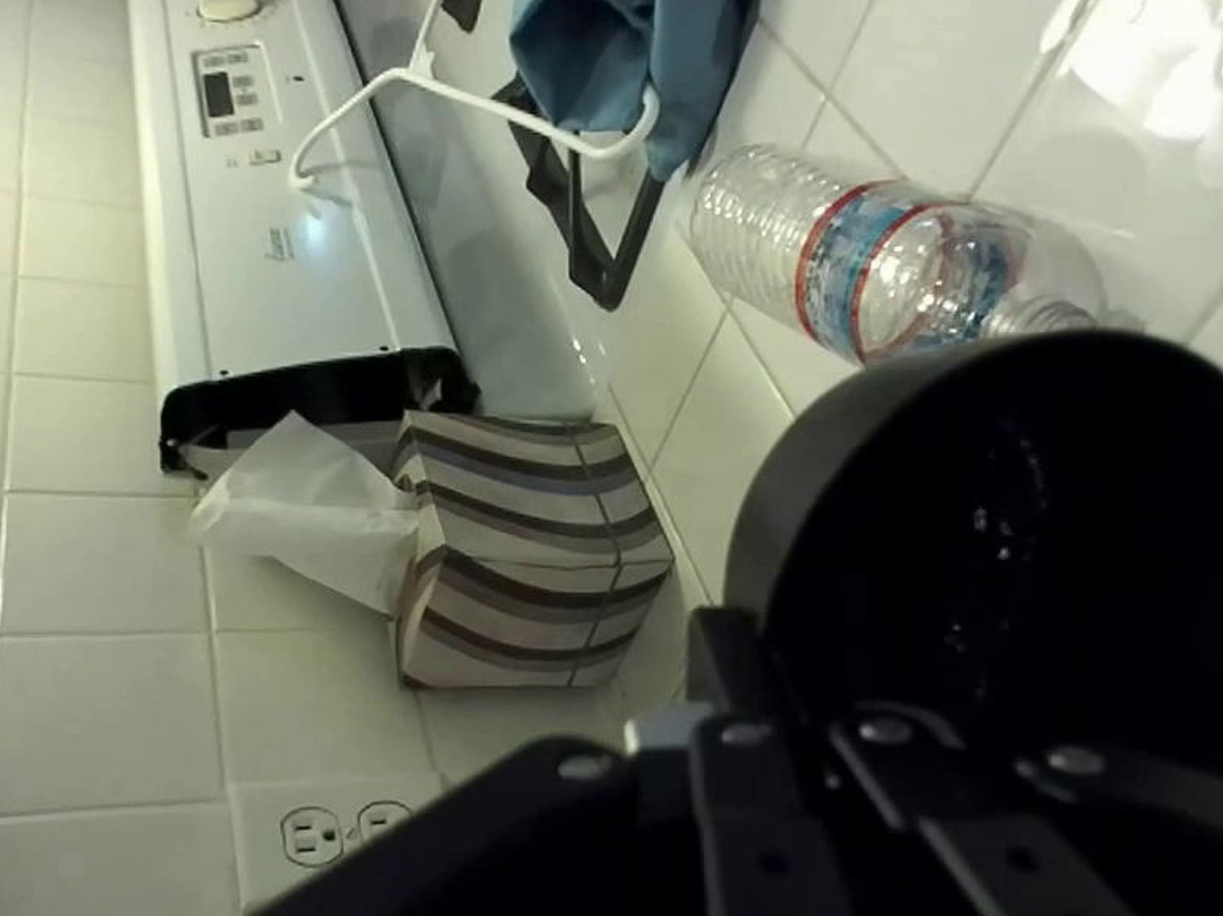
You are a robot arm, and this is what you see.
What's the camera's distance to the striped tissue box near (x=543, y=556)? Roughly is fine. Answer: Close to 59 cm.
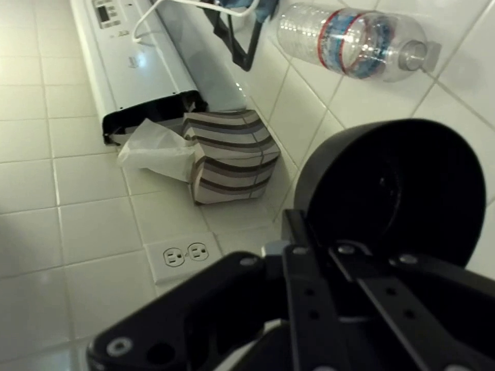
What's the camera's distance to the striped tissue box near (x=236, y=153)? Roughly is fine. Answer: Close to 58 cm.
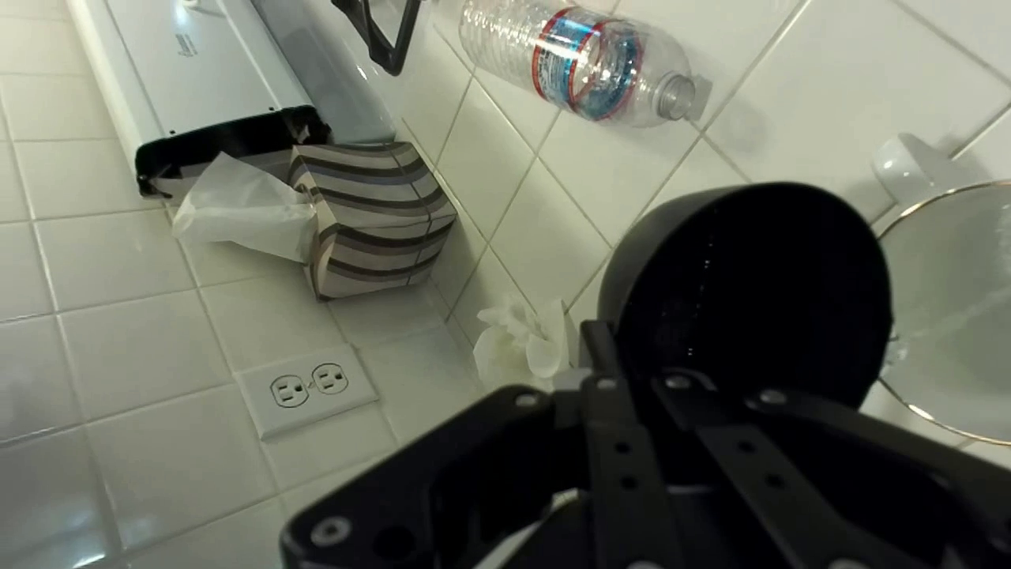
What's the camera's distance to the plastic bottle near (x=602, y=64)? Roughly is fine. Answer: Close to 36 cm.
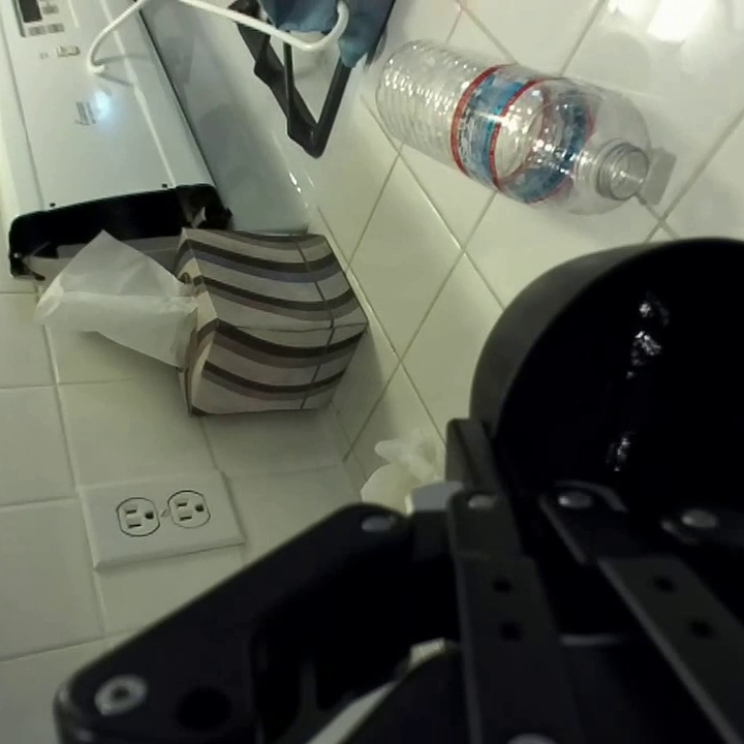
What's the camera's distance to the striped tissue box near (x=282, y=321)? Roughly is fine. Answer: Close to 58 cm.
